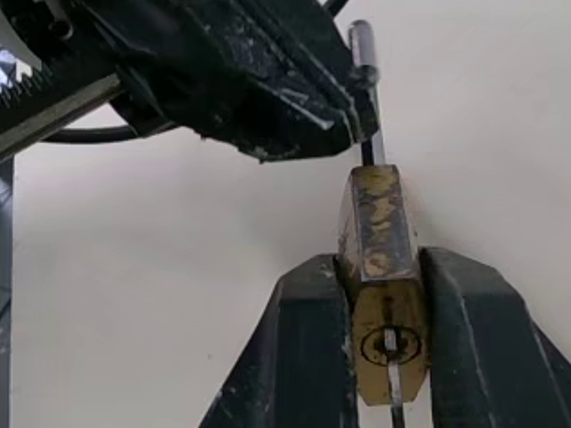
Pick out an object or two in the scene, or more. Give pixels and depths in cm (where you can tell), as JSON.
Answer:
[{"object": "brass padlock", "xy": [383, 250], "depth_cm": 9.4}, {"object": "silvery shackle", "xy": [364, 47]}]

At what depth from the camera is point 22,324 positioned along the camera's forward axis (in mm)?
288

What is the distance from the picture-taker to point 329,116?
0.097m

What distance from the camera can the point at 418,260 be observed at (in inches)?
3.64

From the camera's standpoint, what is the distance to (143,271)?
28.8cm

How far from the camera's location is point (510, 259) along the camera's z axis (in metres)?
0.228

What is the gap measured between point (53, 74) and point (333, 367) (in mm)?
95

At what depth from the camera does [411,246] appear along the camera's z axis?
0.094m

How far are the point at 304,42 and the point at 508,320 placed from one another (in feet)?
0.162

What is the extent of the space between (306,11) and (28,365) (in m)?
0.212

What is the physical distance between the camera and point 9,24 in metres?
0.150

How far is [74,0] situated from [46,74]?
16 mm

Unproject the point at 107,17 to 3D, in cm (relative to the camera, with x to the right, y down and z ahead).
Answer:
(-3.1, -3.5, 12.7)

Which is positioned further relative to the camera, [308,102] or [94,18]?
[94,18]

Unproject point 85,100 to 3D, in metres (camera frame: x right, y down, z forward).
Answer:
(-0.038, -0.022, 0.139)

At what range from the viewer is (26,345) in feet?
0.918

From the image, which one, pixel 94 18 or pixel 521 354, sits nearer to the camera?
pixel 521 354

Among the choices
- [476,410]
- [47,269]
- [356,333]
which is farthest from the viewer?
[47,269]
